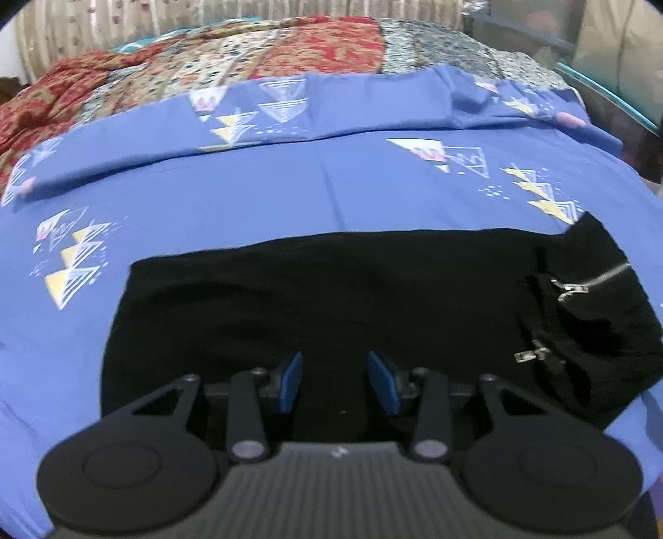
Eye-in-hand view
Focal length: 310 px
farther one between point (x=458, y=259) and the blue patterned bedsheet @ (x=332, y=183):
blue patterned bedsheet @ (x=332, y=183)
greater camera distance (point (x=110, y=109), point (x=230, y=32)):
point (x=230, y=32)
depth to point (x=460, y=155) (m):
0.39
estimated depth of point (x=439, y=35) (m):
0.61
estimated depth of point (x=223, y=265) (m):
0.21
point (x=243, y=109) depth from viewpoint (m):
0.43
